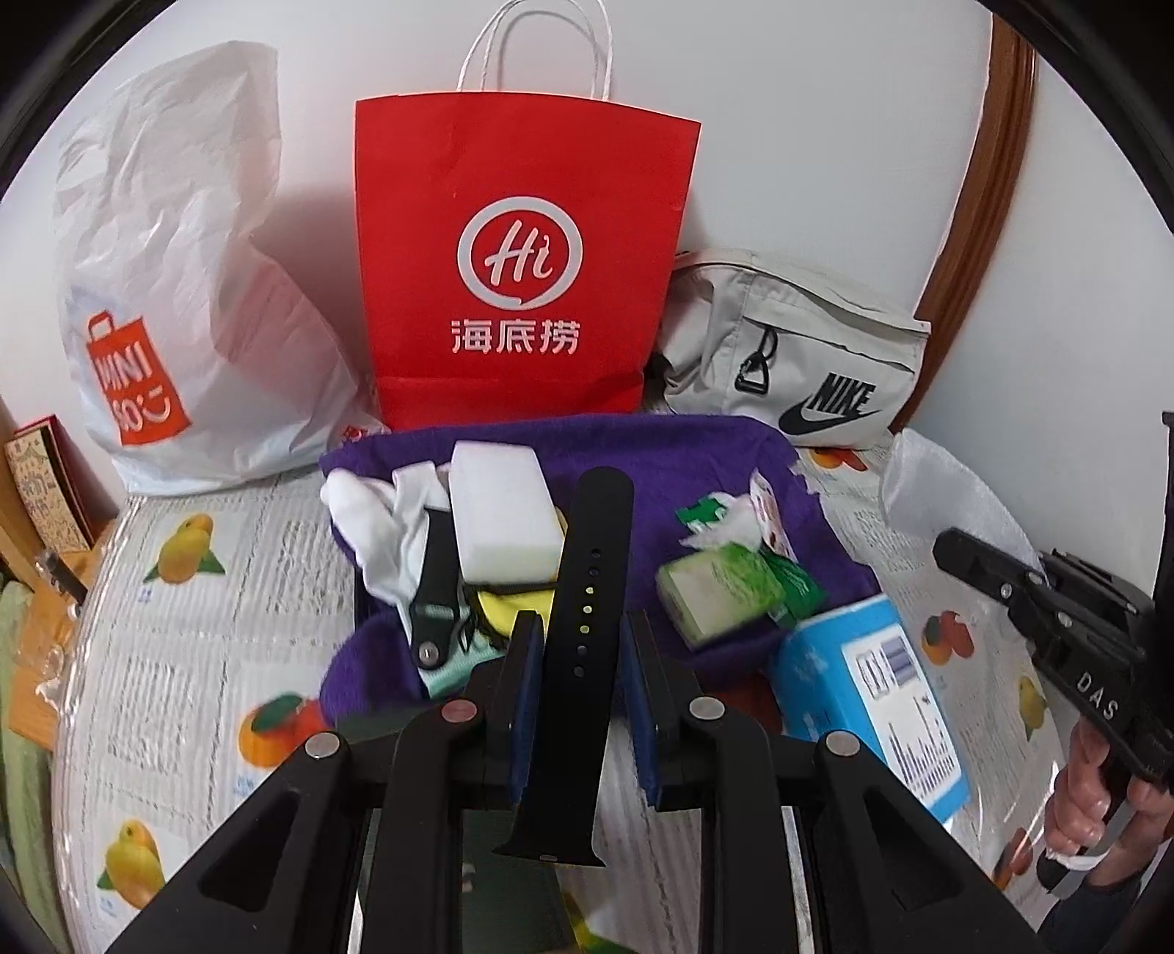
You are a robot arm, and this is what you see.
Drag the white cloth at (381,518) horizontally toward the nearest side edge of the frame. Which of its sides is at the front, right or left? Left.
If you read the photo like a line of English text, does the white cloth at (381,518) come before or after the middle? Before.
